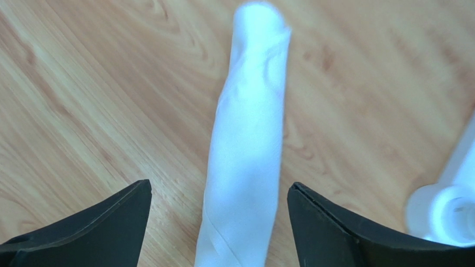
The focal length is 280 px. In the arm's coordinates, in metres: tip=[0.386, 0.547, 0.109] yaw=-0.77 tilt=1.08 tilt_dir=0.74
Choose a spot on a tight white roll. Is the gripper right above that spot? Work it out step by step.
Tight white roll: at (241, 197)
Going straight down, the gripper lands at: (210, 194)
Error right in the image ≈ 0.021 m
Error up in the image ≈ -0.003 m
Image right, in the arm's axes = (cos(yaw), sin(yaw)) = (cos(-0.77), sin(-0.77)) = (0.718, -0.696)
Image up, in the arm's axes = (-sin(yaw), cos(yaw)) = (0.696, 0.718)
Move = error right × image right + error up × image up = 0.021 × (0.718, -0.696) + (-0.003) × (0.696, 0.718) = (0.013, -0.017) m
New position = tip + move = (0.386, 0.547) + (0.013, -0.017) = (0.399, 0.530) m
Distance to move = √(0.013² + (-0.017)²) = 0.021 m
Lined up (within 0.02 m)? 0.021 ≥ 0.02, so no
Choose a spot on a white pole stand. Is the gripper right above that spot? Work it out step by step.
White pole stand: at (453, 218)
Going straight down, the gripper lands at: (210, 194)
Error right in the image ≈ 0.193 m
Error up in the image ≈ -0.019 m
Image right, in the arm's axes = (cos(yaw), sin(yaw)) = (cos(-0.77), sin(-0.77)) = (0.718, -0.696)
Image up, in the arm's axes = (-sin(yaw), cos(yaw)) = (0.696, 0.718)
Move = error right × image right + error up × image up = 0.193 × (0.718, -0.696) + (-0.019) × (0.696, 0.718) = (0.125, -0.148) m
New position = tip + move = (0.386, 0.547) + (0.125, -0.148) = (0.511, 0.399) m
Distance to move = √(0.125² + (-0.148)²) = 0.194 m
Lined up (within 0.02 m)? 0.194 ≥ 0.02, so no
